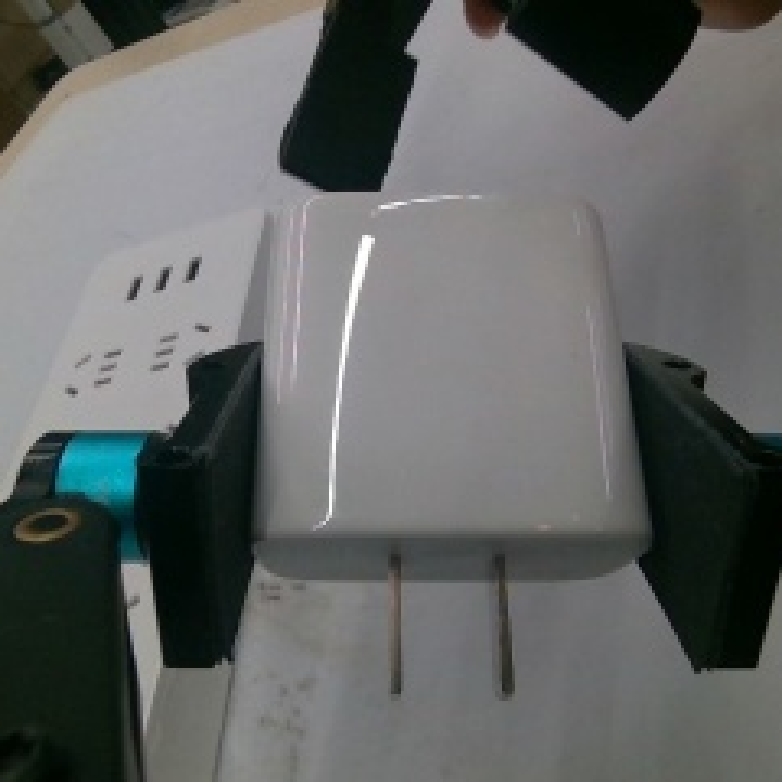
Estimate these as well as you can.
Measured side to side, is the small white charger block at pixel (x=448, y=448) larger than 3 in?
no
